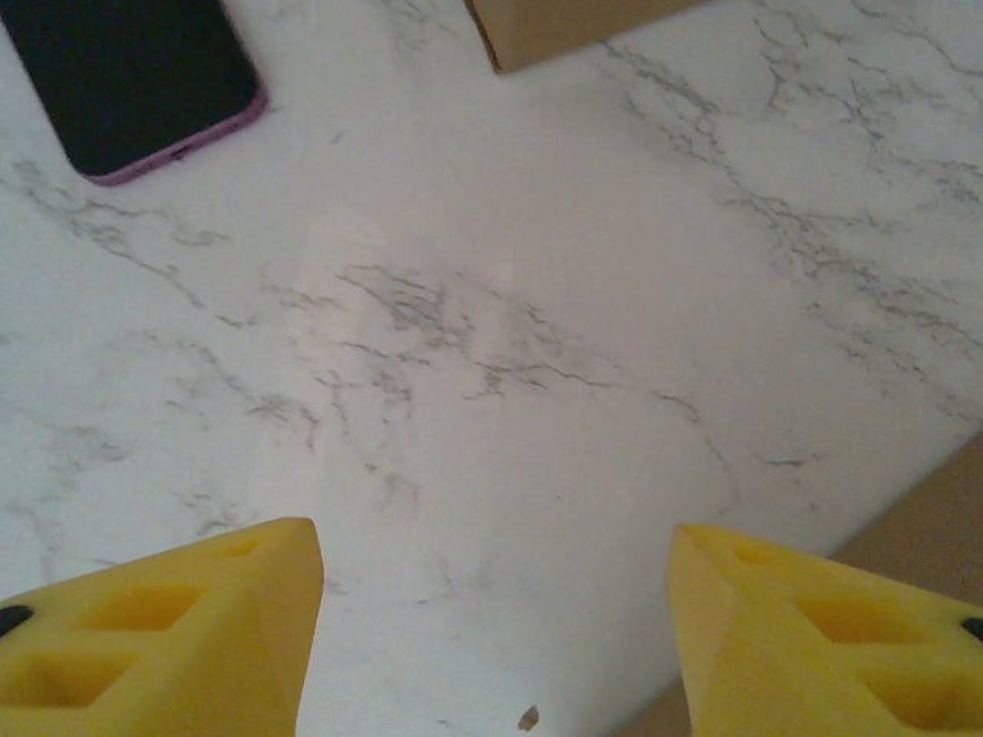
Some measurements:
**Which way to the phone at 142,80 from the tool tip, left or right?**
left

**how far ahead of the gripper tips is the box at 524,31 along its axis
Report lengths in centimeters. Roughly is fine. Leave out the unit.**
16

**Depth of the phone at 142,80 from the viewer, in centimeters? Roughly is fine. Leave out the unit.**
21

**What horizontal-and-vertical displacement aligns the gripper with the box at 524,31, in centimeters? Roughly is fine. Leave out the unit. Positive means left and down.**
(-1, -7)

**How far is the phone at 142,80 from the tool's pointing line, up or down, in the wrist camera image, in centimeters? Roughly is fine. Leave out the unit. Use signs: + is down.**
-6

